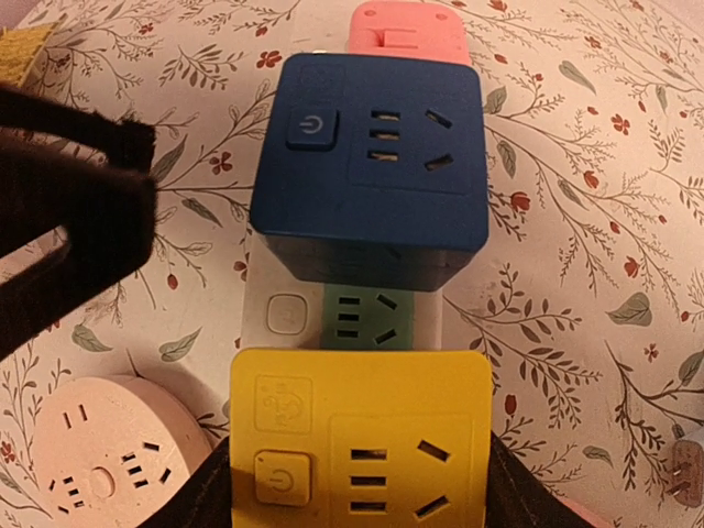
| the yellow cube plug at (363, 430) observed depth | 7 centimetres. |
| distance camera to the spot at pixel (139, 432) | 13 centimetres. |
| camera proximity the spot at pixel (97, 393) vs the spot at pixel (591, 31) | The spot at pixel (97, 393). |
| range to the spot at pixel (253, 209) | 9 centimetres. |
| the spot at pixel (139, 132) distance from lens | 10 centimetres. |
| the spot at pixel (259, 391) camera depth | 8 centimetres. |
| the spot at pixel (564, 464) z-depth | 15 centimetres. |
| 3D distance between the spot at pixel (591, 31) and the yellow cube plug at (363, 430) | 32 centimetres. |
